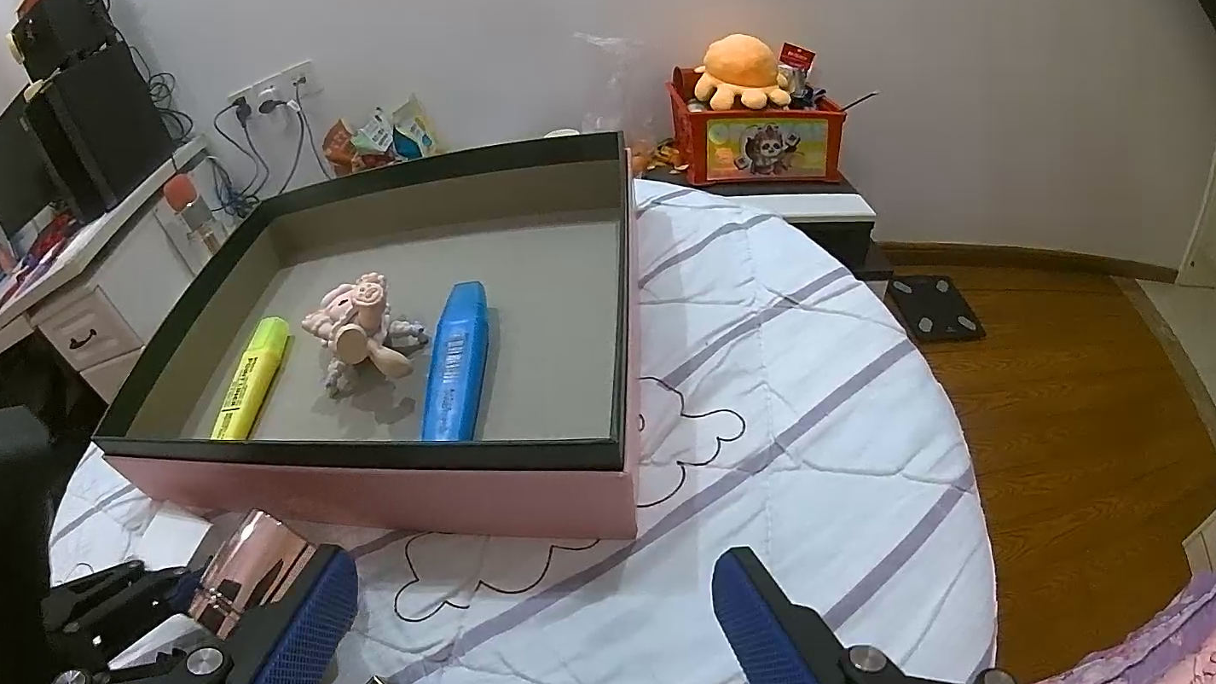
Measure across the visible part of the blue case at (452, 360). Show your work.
Actual size: about 2.6 cm
Opposite edges: (431, 358), (485, 365)
Apparent size = sqrt((485 - 431)^2 + (365 - 358)^2) = 54 px
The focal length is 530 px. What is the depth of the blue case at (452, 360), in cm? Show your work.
Depth = focal length * actual size / apparent size = 530 * 2.6 / 54 = 25.5 cm
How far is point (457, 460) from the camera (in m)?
0.167
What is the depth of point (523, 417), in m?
0.235
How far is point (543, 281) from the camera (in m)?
0.295
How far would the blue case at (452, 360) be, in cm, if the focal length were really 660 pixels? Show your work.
Depth = focal length * actual size / apparent size = 660 * 2.6 / 54 = 31.8 cm
